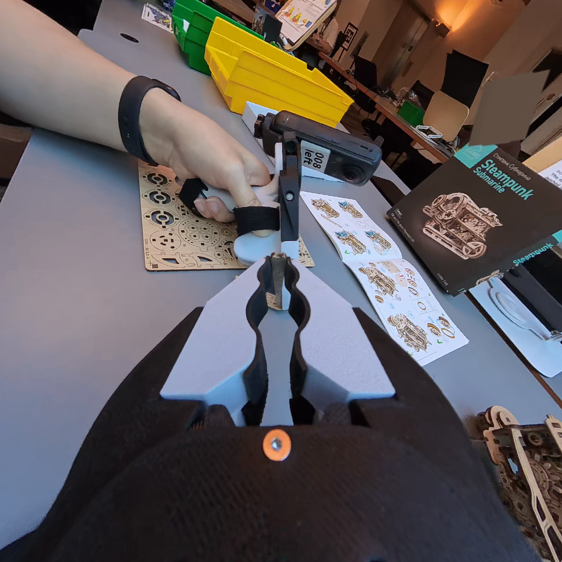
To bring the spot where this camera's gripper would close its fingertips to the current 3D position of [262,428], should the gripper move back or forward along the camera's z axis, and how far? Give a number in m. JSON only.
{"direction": "back", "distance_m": 0.100}

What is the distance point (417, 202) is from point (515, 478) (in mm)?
385

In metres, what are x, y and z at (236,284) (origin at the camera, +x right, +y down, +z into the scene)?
(-0.020, 0.002, 0.109)

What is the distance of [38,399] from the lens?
0.420 ft

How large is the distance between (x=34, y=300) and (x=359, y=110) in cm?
557.2

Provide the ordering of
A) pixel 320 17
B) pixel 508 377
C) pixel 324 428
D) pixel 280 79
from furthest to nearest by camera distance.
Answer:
1. pixel 320 17
2. pixel 280 79
3. pixel 508 377
4. pixel 324 428

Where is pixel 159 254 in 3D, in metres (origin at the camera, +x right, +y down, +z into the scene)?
(-0.109, -0.024, 0.212)

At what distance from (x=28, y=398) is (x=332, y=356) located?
0.542 ft

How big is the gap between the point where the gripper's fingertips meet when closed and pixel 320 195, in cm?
30.6

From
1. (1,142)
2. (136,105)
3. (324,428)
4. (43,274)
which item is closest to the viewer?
(324,428)

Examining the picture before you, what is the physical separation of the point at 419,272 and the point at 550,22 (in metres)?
5.532

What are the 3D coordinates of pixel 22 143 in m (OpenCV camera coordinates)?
(-0.392, -0.208, 0.357)

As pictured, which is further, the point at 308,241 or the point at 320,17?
the point at 320,17

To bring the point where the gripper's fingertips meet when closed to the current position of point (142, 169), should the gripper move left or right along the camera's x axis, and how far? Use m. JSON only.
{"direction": "left", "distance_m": 0.156}

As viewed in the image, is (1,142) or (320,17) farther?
(320,17)

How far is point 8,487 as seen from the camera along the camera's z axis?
0.107 m

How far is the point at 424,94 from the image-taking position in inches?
105.81

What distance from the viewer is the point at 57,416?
127 millimetres

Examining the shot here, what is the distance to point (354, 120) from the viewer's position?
426.3 cm

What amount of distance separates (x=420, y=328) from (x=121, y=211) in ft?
1.184

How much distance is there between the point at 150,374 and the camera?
0.227ft

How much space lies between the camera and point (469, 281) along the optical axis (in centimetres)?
34.8

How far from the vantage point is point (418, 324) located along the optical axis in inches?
11.88

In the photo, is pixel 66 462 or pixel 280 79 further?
pixel 280 79

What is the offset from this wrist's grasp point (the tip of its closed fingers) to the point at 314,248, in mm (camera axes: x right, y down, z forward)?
(46, -30, 162)

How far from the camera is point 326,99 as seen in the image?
528mm

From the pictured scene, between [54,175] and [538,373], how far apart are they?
0.651 m
